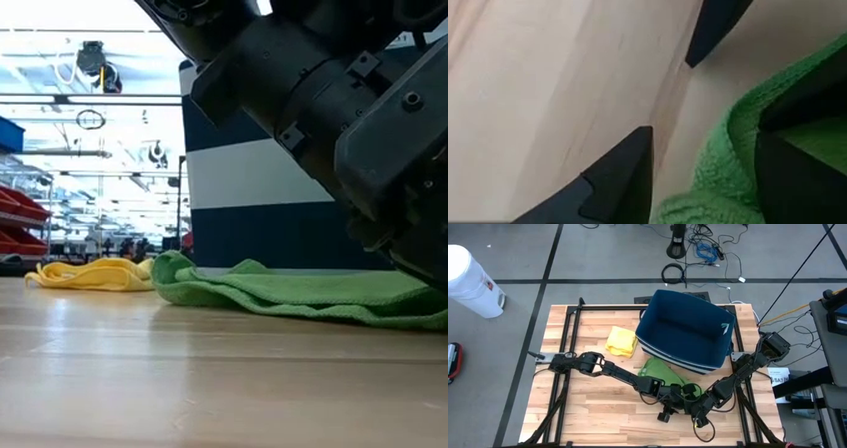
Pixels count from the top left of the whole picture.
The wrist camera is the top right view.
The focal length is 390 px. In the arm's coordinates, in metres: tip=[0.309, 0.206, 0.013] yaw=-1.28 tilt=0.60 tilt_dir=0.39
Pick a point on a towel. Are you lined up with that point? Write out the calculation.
Towel: pixel (704, 209)
Spot straight below the gripper: (705, 146)
Gap right in the image ≈ -0.001 m
Gap up in the image ≈ -0.018 m
Image right, in the arm's axes = (cos(yaw), sin(yaw)) = (cos(-1.28), sin(-1.28)) = (0.287, -0.958)
Image up, in the arm's axes = (-sin(yaw), cos(yaw)) = (0.958, 0.287)
Move = gap right × image right + gap up × image up = -0.001 × (0.287, -0.958) + (-0.018) × (0.958, 0.287) = (-0.018, -0.004) m
New position = tip + move = (0.309, 0.206) + (-0.018, -0.004) = (0.291, 0.202) m
Length of the move = √((-0.018)² + (-0.004)²) = 0.018 m
Lined up (within 0.02 m)? 0.018 < 0.02, so yes
